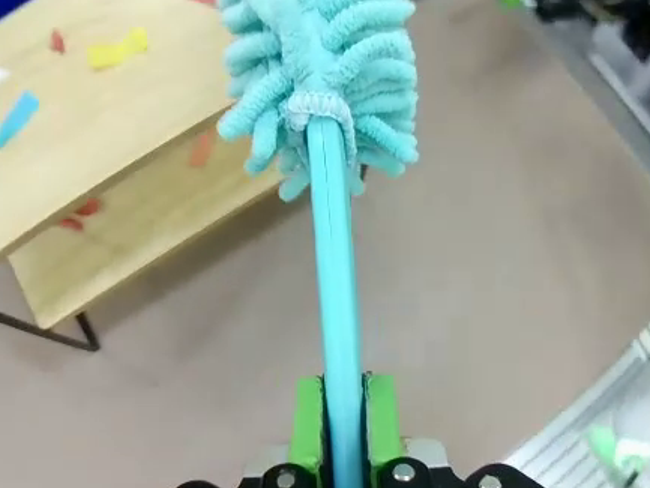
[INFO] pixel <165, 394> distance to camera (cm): 63.1
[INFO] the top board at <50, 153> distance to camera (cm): 34.8
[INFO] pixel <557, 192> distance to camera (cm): 74.5
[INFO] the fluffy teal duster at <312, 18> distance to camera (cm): 14.3
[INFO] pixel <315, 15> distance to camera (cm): 14.4
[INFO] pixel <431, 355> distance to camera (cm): 66.6
